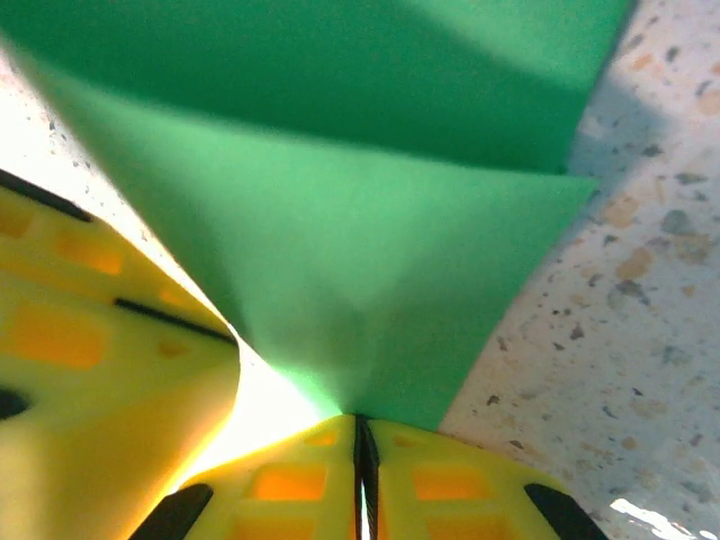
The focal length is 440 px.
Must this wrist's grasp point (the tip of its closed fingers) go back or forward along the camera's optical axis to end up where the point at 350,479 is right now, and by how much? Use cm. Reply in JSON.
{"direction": "back", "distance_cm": 2.9}

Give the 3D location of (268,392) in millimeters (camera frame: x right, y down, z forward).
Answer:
(-22, 28, 104)

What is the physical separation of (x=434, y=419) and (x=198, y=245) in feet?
0.196

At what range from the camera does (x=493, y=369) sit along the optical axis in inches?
2.75

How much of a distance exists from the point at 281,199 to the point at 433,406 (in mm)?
45

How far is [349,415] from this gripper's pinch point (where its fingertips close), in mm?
10

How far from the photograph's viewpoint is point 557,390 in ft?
0.216

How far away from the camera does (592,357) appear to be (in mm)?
61

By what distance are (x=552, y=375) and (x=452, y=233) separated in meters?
0.026

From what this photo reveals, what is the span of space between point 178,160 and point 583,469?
0.091 metres

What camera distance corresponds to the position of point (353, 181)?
0.067m

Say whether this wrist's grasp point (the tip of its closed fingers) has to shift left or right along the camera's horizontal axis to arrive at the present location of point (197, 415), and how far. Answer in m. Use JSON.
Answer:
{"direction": "left", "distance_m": 0.025}

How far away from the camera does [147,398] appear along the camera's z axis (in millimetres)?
51

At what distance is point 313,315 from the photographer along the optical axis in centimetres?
8.4

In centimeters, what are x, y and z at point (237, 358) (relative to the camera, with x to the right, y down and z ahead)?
(-2.0, 1.4, 7.2)

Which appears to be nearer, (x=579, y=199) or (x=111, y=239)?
(x=579, y=199)

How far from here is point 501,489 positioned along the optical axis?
0.199 ft

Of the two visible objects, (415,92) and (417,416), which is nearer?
(415,92)

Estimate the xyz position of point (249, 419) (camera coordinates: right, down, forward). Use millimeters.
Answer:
(-29, 38, 115)

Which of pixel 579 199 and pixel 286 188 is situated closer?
pixel 579 199

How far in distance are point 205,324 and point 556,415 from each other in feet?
0.188

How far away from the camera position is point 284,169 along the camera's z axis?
2.89 inches

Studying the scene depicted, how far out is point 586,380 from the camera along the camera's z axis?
2.47 inches

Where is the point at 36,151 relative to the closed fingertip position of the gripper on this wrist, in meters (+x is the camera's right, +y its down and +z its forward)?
(-0.086, -0.067, 0.020)

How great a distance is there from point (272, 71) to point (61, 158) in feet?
0.243
